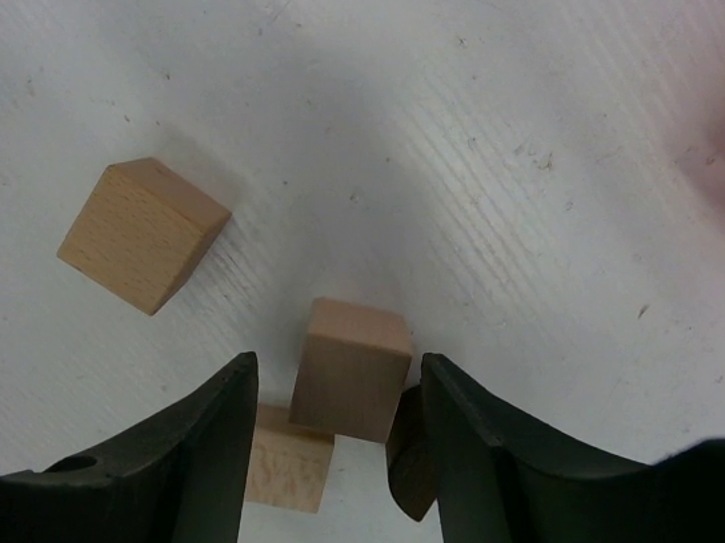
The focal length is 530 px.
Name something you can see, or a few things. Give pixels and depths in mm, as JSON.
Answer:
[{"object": "loose tan cube", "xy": [144, 232], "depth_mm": 128}, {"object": "pale tan block", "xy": [353, 367], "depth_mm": 136}]

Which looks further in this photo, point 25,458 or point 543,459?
point 25,458

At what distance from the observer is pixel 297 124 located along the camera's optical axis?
0.479 feet

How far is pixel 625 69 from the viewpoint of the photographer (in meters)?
0.142

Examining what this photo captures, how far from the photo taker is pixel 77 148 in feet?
0.484

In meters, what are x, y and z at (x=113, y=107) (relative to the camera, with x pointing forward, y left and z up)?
(0.144, 0.069, 0.046)

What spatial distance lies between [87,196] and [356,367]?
0.094 m

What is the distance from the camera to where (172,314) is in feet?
0.533

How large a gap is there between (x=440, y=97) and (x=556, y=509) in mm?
116

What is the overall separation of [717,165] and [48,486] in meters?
0.173

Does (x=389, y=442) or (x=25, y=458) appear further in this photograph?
(x=25, y=458)

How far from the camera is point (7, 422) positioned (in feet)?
0.570

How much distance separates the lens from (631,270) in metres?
0.159

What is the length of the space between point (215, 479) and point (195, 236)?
0.061 metres

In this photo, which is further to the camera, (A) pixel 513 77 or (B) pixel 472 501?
(A) pixel 513 77

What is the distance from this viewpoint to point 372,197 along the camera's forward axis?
0.499 ft

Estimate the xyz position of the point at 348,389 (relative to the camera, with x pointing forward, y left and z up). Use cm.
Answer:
(13.9, 0.4, -3.1)

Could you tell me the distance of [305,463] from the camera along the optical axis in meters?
0.165
